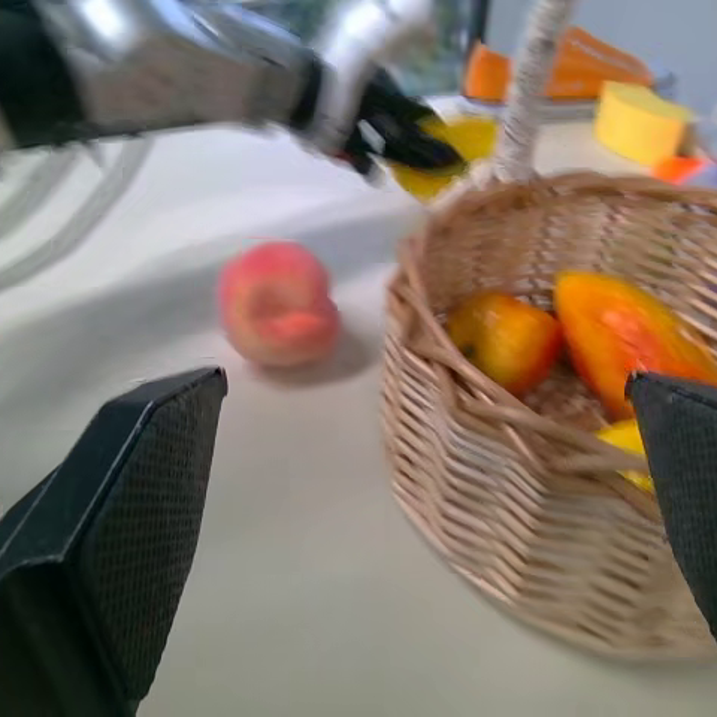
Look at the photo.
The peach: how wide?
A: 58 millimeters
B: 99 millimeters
A
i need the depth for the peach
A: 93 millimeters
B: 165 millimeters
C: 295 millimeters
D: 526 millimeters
C
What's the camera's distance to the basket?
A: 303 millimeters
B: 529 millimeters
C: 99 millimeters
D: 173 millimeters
D
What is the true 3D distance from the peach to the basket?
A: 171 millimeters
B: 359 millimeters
A
